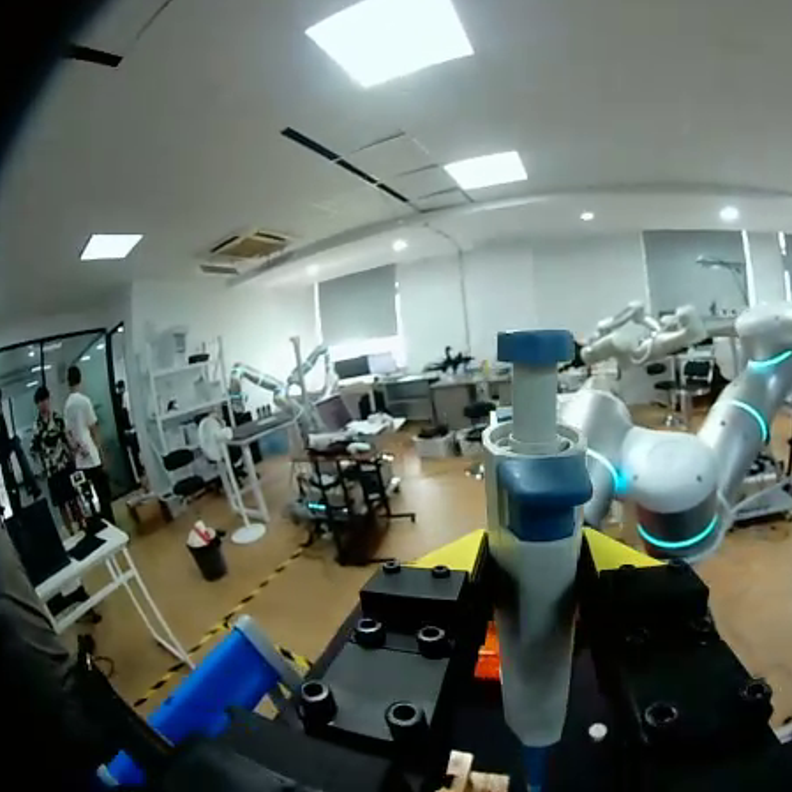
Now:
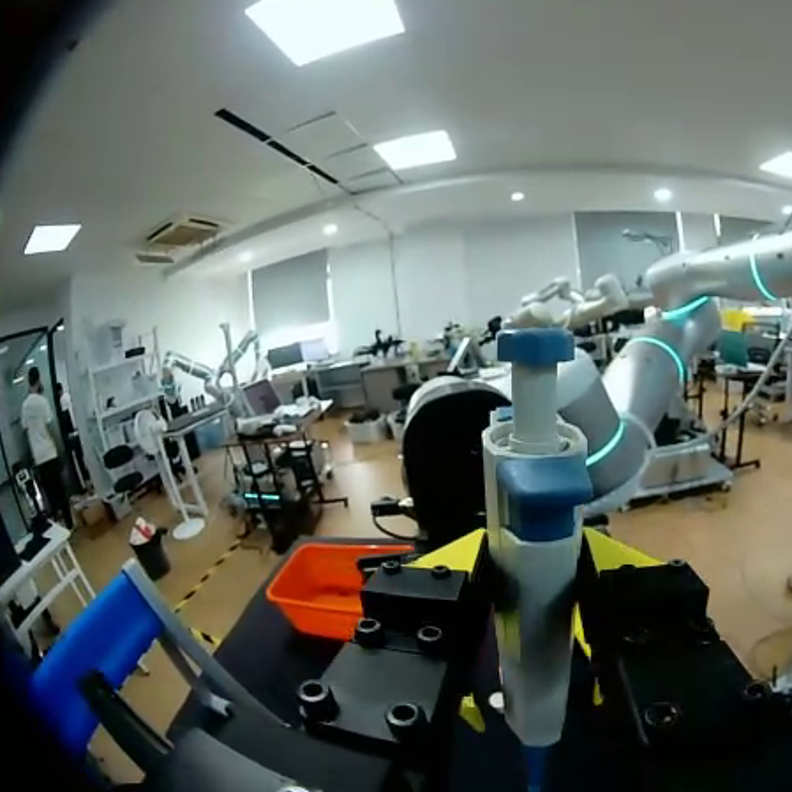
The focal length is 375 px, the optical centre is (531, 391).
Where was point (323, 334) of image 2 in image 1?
[391, 348]
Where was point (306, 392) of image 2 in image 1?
[373, 405]
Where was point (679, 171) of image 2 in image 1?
[745, 191]
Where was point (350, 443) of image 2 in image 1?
[417, 458]
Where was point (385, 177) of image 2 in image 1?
[455, 196]
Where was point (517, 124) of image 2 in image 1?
[587, 145]
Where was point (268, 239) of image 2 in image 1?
[337, 253]
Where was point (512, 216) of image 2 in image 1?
[581, 234]
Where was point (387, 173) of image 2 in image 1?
[457, 193]
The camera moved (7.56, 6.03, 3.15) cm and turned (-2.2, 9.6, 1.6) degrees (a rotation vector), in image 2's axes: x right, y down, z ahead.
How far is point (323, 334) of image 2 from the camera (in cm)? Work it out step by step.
Same point in image 1: (391, 348)
Lens distortion: too large to triangulate
Estimated depth ≈ 514.2 cm
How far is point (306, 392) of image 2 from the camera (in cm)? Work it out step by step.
Same point in image 1: (373, 405)
Lens distortion: too large to triangulate
Estimated depth ≈ 466.5 cm
